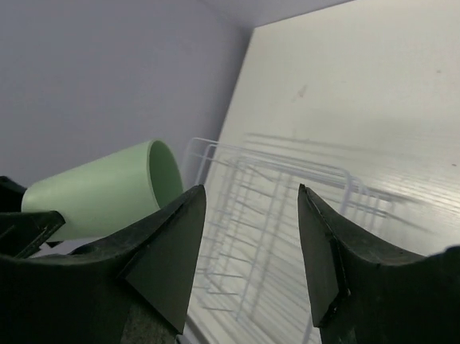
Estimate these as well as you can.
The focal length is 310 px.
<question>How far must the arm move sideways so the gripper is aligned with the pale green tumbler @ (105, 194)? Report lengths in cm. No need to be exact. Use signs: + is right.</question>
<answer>-12</answer>
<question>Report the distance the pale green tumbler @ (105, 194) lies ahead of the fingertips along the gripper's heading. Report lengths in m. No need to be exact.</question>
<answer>0.06</answer>
